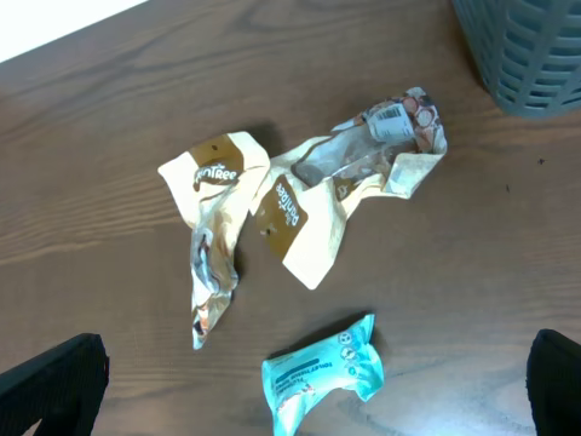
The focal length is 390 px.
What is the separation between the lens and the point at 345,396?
14.75 inches

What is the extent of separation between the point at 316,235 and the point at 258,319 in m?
0.118

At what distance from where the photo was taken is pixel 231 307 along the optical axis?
1.416 ft

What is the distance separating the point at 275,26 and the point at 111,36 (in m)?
0.269

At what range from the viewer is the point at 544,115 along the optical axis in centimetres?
36.2

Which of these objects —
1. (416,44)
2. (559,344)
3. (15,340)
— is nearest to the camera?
(559,344)

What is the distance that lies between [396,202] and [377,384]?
17.3 centimetres

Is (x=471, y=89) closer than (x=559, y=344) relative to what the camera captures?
No

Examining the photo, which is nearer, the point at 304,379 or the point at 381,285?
the point at 304,379

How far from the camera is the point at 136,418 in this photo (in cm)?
44.1

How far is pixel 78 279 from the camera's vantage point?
0.511 m

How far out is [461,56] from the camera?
1.343 feet

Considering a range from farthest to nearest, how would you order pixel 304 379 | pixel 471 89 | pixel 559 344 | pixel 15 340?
pixel 15 340
pixel 471 89
pixel 304 379
pixel 559 344

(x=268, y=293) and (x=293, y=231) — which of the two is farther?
(x=268, y=293)

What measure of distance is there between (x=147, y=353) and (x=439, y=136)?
394 millimetres

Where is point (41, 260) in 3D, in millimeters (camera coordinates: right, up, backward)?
(-343, -59, -539)

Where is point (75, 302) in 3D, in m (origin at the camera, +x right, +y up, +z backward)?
(-0.277, -0.108, -0.504)

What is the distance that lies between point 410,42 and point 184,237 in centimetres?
34.0

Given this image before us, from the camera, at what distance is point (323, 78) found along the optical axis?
456 mm

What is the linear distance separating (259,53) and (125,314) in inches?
14.23

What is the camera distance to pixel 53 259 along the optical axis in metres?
0.532

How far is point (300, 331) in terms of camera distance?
402 millimetres

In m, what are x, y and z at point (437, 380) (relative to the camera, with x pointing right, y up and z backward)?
(0.133, -0.147, -0.352)
